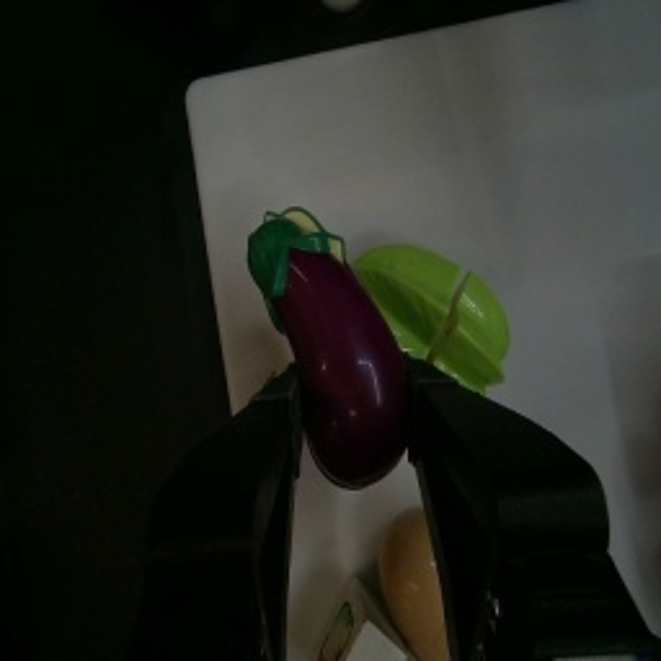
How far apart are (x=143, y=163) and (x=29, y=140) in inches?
2.27

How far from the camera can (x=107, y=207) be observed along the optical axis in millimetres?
204

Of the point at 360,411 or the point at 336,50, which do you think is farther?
the point at 336,50

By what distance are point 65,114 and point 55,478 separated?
0.14m

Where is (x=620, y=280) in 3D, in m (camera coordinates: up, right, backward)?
(0.020, 0.160, -0.223)

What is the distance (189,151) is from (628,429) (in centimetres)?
25.7

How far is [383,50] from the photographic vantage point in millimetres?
225

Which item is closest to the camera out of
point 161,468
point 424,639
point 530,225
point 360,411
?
point 360,411

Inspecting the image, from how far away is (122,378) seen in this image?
19.6 cm

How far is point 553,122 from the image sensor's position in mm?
231

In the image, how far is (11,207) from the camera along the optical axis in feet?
0.66

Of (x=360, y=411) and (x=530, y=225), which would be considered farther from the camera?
(x=530, y=225)

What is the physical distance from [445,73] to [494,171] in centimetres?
5.0

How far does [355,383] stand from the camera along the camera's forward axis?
103mm

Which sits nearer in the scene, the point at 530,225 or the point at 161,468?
the point at 161,468

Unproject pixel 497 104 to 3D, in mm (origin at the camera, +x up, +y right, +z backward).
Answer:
(95, 93, -228)

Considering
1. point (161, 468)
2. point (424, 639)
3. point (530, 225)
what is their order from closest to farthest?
1. point (424, 639)
2. point (161, 468)
3. point (530, 225)

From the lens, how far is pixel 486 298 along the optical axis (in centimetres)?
18.7

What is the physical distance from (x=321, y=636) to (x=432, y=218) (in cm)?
16.5

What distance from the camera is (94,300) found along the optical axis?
0.20 m

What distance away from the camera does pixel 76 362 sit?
0.640ft

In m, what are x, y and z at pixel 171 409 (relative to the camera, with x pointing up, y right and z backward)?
(-0.029, -0.078, -0.196)

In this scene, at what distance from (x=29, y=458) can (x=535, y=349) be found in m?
0.25
